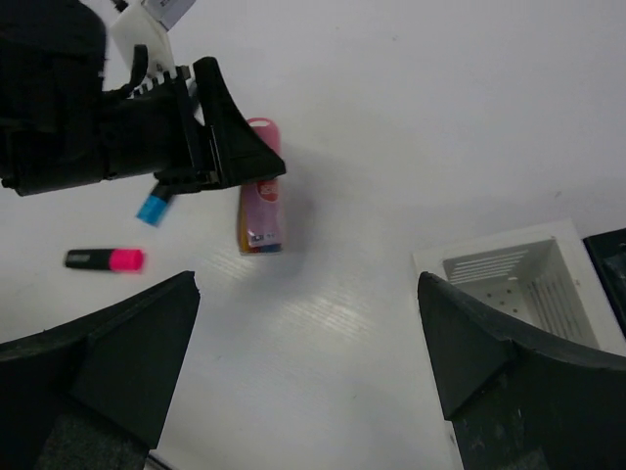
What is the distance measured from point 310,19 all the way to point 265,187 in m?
0.320

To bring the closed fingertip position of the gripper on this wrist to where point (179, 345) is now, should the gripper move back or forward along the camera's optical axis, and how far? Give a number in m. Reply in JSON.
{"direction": "back", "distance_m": 0.019}

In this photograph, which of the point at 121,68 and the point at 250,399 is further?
the point at 121,68

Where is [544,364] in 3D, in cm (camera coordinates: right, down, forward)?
(3.8, 2.3, 6.5)

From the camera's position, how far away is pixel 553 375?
0.204 ft

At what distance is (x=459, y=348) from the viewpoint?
10.4cm

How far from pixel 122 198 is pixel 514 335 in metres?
0.512

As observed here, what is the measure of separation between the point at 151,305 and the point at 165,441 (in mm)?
347

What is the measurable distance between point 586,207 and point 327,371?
11.79 inches

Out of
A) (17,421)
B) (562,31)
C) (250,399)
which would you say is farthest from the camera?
(562,31)

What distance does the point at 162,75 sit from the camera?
27.0cm

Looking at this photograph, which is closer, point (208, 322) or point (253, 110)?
point (208, 322)

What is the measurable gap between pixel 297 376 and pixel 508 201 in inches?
10.82

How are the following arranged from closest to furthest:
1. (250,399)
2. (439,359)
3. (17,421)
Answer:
(17,421) < (439,359) < (250,399)

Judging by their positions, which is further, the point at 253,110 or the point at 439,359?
the point at 253,110

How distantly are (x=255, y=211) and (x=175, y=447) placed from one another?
249 mm

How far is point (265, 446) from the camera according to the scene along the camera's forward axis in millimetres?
359

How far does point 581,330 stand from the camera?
0.233m

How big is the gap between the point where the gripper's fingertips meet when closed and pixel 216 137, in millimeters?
179

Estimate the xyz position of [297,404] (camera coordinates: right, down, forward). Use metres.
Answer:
(-0.023, 0.165, 0.366)

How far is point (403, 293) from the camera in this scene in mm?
381

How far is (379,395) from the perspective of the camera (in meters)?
0.354

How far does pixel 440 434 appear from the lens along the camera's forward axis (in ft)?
1.093

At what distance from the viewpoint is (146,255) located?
458 mm

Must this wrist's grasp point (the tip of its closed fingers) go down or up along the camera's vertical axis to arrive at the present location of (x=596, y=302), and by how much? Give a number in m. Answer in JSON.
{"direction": "down", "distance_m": 0.023}

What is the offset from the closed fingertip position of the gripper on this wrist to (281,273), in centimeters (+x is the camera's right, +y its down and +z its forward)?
(-3.8, 2.5, 26.5)

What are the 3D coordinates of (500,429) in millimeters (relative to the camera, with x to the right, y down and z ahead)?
(38, 42, 81)
